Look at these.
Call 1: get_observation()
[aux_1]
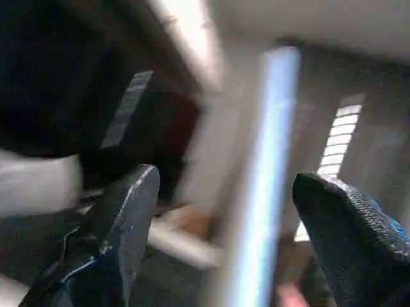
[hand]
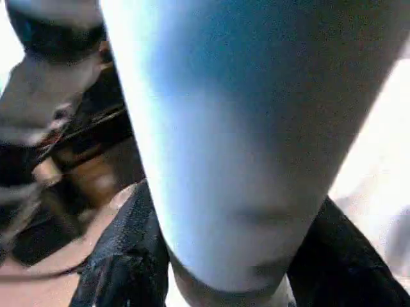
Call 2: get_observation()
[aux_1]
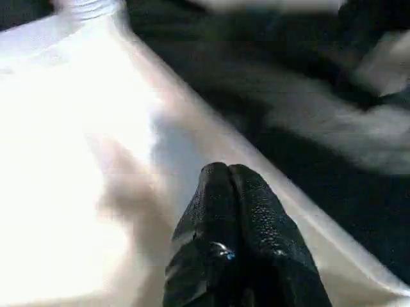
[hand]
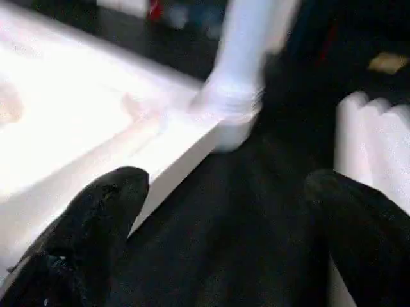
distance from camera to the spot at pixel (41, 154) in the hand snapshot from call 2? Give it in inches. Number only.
8.0
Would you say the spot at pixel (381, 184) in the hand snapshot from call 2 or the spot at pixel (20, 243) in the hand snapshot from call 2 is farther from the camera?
spot at pixel (381, 184) in the hand snapshot from call 2
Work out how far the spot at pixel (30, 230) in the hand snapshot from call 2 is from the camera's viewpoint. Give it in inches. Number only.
5.8
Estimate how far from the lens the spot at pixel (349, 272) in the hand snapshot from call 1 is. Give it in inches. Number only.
2.5
